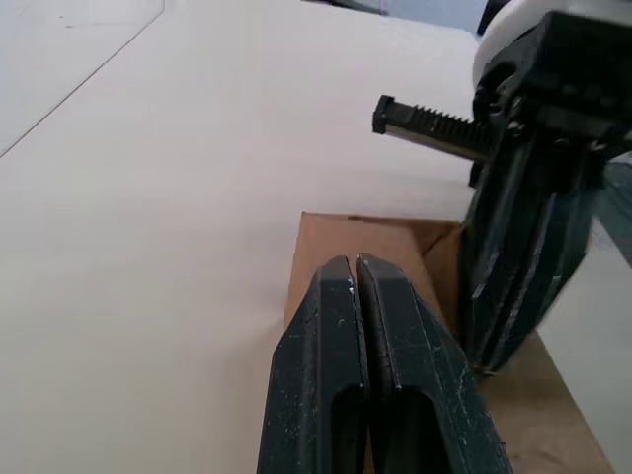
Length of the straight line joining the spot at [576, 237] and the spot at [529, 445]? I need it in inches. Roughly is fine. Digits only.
2
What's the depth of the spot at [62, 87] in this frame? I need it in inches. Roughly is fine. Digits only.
12
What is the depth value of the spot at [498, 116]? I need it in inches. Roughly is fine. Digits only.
5
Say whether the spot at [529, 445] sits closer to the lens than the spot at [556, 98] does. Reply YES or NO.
YES.
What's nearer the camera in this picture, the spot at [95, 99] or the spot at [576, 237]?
spot at [576, 237]
